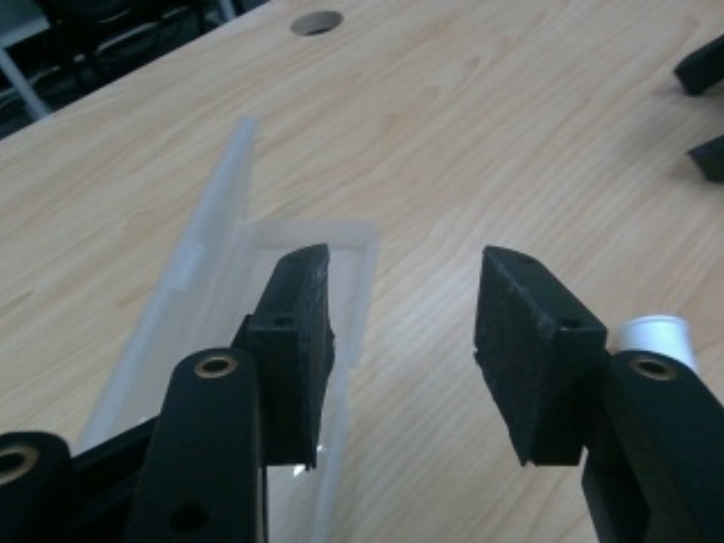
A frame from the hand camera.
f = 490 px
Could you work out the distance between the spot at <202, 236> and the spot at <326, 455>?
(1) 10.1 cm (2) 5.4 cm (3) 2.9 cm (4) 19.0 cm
(1) 10.1 cm
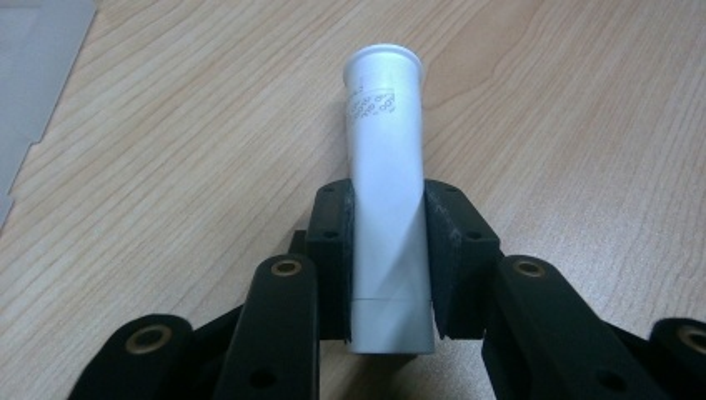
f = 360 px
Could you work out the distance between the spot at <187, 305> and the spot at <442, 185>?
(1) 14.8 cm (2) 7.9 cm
(2) 7.9 cm
